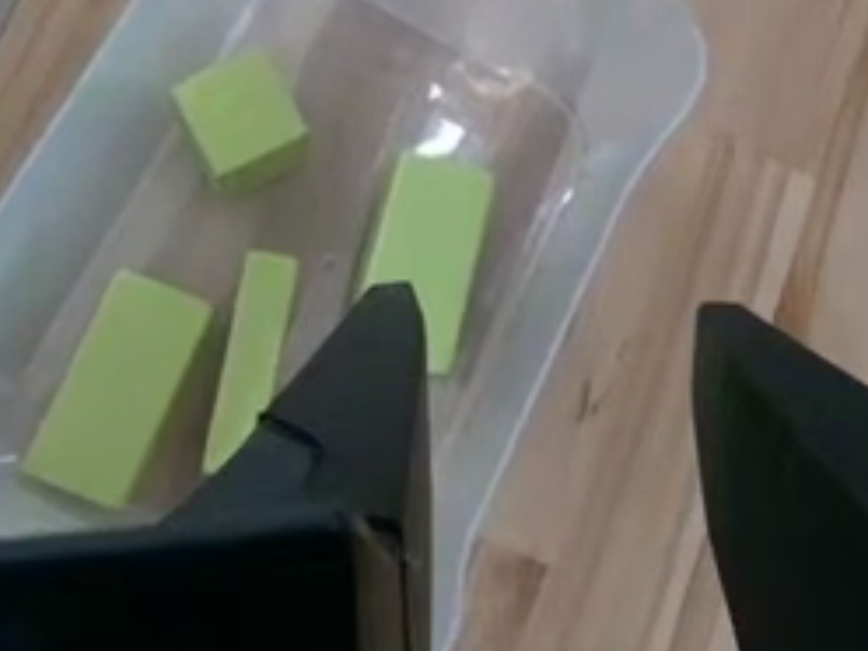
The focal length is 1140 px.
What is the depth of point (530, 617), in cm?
34.4
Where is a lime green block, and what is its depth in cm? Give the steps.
Position in the image: (106, 418)
Endpoints: (69, 492), (171, 288)
Size in pixels = √((171 - 69)² + (492 - 288)²) = 228 px
Real size ≈ 6.0 cm
Depth = focal length · real size / size in pixels = 1140 · 6.0 / 228 = 30.0 cm
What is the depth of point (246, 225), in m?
0.352
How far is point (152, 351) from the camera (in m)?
0.318
